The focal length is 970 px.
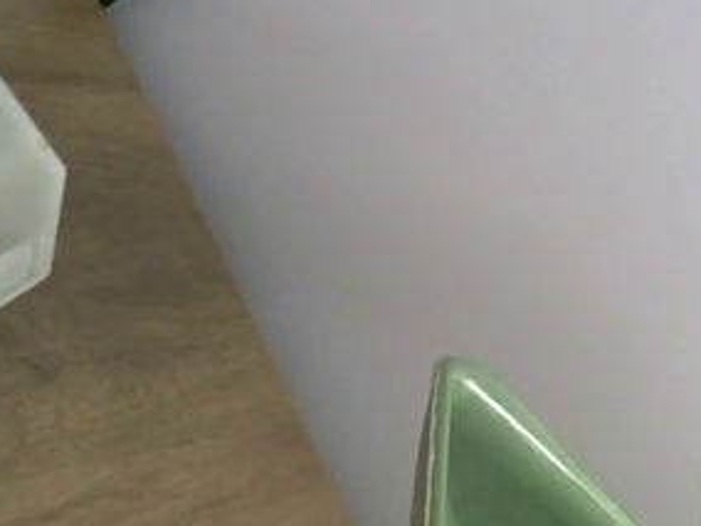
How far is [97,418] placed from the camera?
0.565 metres

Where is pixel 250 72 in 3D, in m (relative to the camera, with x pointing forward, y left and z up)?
(0.836, 0.083, 0.157)

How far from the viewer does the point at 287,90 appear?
2.703ft

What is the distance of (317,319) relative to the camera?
815 mm

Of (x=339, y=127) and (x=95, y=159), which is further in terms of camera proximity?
(x=339, y=127)

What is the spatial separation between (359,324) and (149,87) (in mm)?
282

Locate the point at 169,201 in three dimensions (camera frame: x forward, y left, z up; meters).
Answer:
(0.761, 0.139, 0.046)

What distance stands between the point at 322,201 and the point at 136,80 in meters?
0.180

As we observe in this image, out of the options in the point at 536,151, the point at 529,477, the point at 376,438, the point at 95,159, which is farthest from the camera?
the point at 376,438

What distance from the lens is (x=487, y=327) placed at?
0.763 metres

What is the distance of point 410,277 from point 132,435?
28.6 cm

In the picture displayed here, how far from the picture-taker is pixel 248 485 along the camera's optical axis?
661mm

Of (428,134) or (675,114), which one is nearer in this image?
(675,114)

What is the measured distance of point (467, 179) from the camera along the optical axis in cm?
76.7

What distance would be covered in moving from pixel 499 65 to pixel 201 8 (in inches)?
10.47

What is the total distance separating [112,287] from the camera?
644mm

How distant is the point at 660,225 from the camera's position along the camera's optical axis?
2.345ft

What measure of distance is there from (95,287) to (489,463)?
55.2 centimetres

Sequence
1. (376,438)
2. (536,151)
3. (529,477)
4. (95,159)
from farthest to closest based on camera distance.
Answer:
(376,438)
(536,151)
(95,159)
(529,477)

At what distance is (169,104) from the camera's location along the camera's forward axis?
34.04 inches

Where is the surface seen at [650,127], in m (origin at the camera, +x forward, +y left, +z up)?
(0.717, -0.220, 0.098)

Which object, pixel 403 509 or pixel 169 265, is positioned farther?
pixel 403 509

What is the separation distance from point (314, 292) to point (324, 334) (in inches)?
1.42
